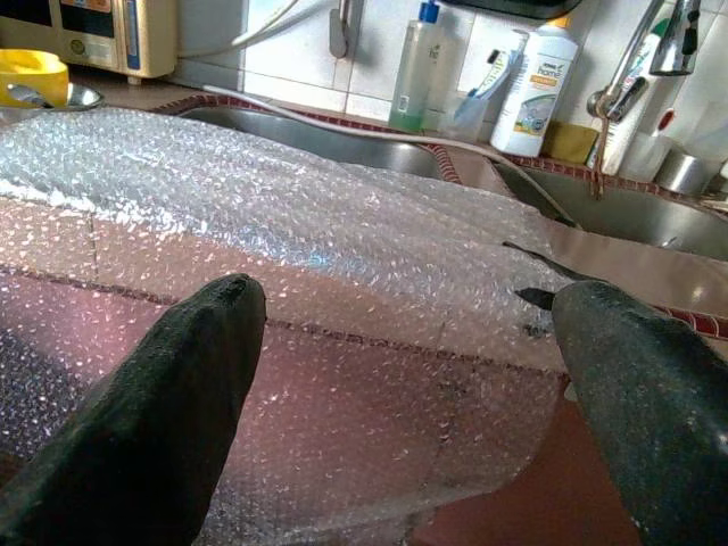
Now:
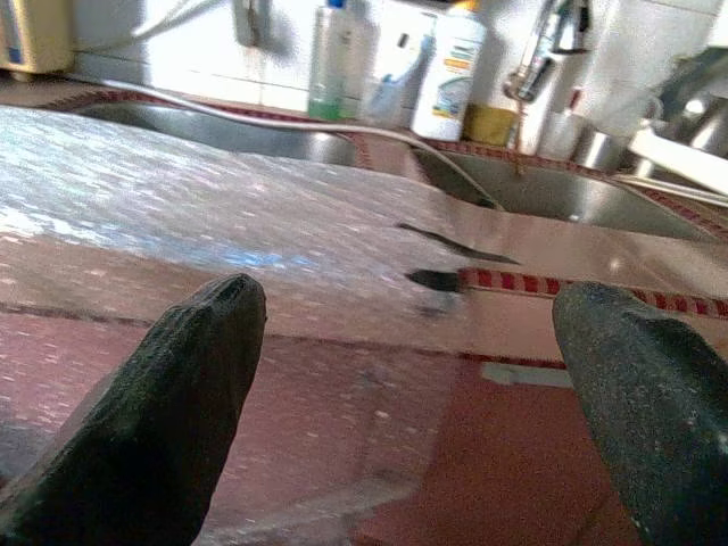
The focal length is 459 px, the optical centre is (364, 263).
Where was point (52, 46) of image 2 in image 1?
[162, 52]
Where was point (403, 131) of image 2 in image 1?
[482, 145]
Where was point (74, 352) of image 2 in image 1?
hidden
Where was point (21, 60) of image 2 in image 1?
[137, 66]
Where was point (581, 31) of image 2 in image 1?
[686, 53]
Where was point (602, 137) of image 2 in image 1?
[691, 160]
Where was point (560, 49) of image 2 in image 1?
[660, 71]
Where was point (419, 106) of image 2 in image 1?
[501, 121]
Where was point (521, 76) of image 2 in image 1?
[608, 95]
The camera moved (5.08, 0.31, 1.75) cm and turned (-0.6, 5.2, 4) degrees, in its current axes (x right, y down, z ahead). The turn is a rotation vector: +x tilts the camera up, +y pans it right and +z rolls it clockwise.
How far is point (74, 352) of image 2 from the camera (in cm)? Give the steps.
In image 1: hidden, so can't triangulate
Estimated depth ≈ 35.2 cm
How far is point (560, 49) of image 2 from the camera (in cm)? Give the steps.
In image 1: (660, 71)
Lens distortion: small
Without the rotation = (660, 71) rotated by (0.6, -5.2, -4) degrees = (592, 57)
Parallax in x = 592 − 560 = 32 px
Pixels from centre = 592 − 364 = 228 px
Depth = (focal length × move right − pixels from centre × move ahead) ÷ parallax = (459 × 5.08 − 228 × 1.75) ÷ 32 = (2331.72 − 399) ÷ 32 = 1932.72 ÷ 32 = 60.4 cm
